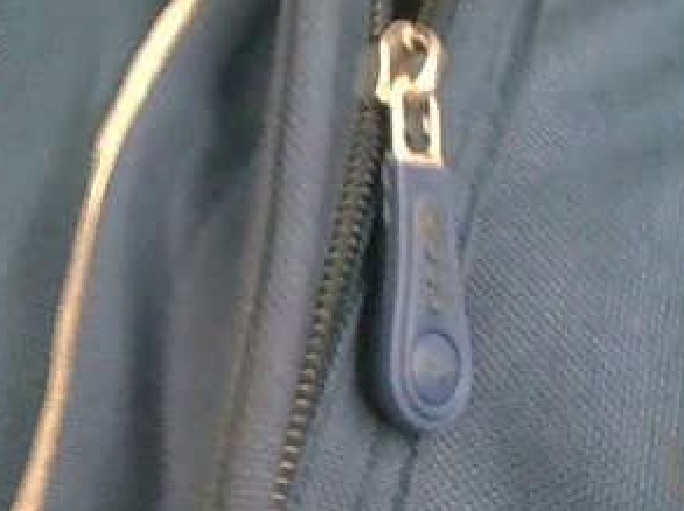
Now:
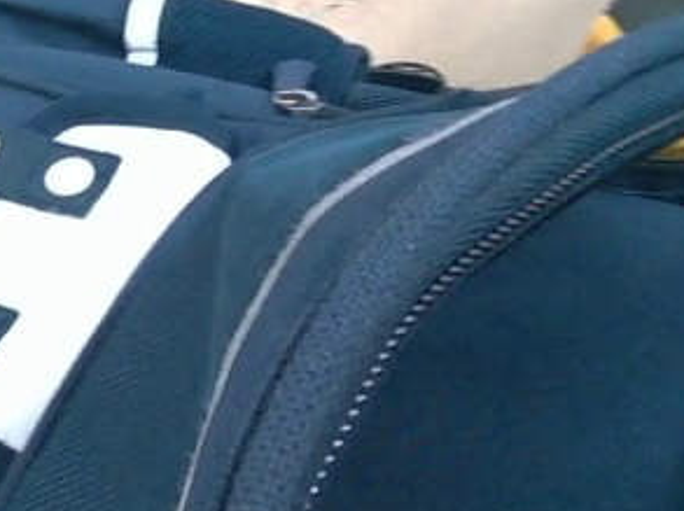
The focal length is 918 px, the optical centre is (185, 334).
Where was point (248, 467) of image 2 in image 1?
moved
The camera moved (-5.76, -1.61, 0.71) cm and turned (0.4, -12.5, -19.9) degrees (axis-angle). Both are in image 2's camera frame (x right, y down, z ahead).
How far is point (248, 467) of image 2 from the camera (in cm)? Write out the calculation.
Match in image 1: it moved, so can't triangulate
Depth by eye ≈ 6.5 cm
